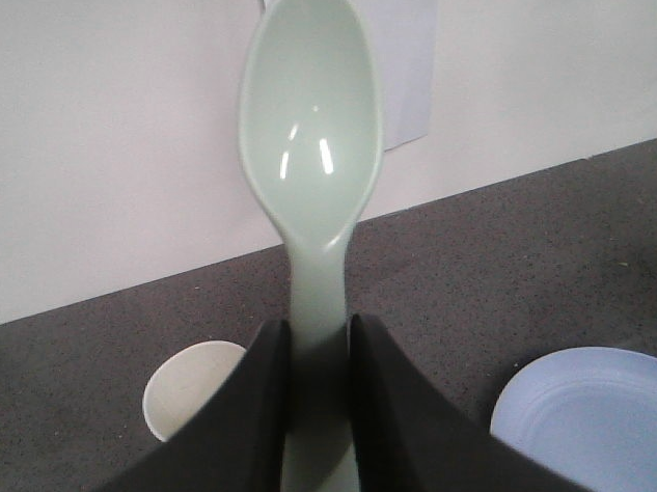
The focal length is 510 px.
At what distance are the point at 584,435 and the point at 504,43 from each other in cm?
41.7

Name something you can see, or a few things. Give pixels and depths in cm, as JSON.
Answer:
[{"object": "mint spoon", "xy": [312, 132], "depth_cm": 12.7}]

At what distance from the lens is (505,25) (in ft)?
1.874

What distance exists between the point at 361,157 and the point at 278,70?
0.102 feet

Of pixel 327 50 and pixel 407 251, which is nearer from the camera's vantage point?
pixel 327 50

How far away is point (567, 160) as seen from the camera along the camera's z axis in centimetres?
73.6

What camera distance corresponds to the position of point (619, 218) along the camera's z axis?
2.120 ft

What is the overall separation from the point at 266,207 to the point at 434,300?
0.487 m

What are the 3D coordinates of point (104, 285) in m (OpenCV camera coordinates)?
(-0.282, 0.050, 0.645)

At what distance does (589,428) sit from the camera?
0.455 meters

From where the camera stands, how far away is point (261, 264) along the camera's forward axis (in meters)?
0.660

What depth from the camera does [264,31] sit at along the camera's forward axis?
0.128 m

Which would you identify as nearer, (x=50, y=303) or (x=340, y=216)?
(x=340, y=216)

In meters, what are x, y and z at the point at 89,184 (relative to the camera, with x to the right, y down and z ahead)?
(-0.259, -0.067, 0.551)

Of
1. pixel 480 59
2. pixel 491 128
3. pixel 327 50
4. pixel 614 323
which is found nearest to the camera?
pixel 327 50

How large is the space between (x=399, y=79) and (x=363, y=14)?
0.093 meters

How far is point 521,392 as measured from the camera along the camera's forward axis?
0.469m

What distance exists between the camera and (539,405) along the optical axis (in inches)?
18.52
